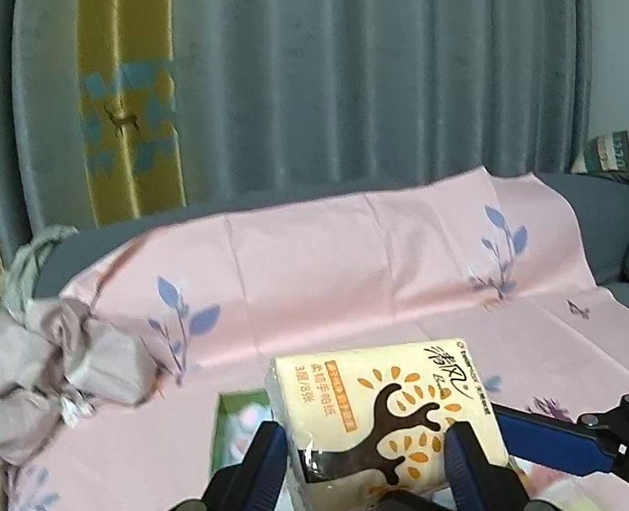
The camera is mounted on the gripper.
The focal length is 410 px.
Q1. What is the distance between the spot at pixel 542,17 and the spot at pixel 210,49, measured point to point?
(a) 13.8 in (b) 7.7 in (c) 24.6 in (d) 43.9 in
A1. d

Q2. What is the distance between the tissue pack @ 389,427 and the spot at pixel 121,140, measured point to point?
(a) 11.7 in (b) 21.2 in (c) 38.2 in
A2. c

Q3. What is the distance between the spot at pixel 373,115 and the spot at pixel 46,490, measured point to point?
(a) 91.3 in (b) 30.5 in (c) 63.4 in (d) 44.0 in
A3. d

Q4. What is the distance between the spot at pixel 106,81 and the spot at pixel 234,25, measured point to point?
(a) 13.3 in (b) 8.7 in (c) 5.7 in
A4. a

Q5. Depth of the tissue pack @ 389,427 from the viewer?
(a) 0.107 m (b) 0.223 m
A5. a

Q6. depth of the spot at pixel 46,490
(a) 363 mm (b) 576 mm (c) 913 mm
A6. a

